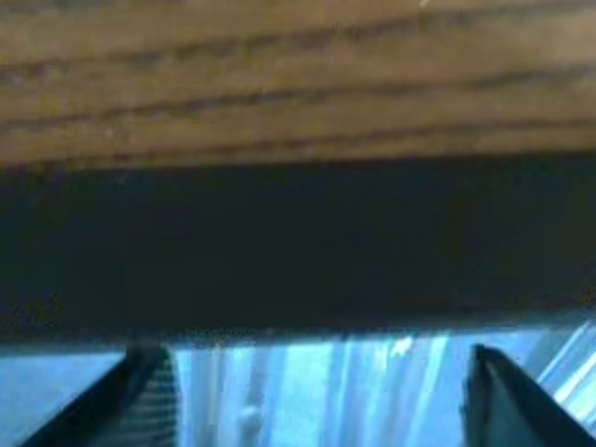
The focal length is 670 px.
- Camera-to-point at (133, 322) range? Report lengths in m. Return JSON.
- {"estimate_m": 0.064}
- I want to know how far the point at (550, 196) is from the camera. Report lengths in m. Return JSON.
- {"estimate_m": 0.088}
- Tell me which of the point at (464, 378) and the point at (458, 13) sits nearer to the lens. Return JSON.
- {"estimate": "point at (458, 13)"}
- Who's farther from the camera here, the point at (566, 157) or the point at (515, 228)? Return JSON.
- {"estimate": "point at (566, 157)"}
- From the camera, how far is the point at (74, 315)? Report lengths in m. Return JSON.
- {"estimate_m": 0.065}
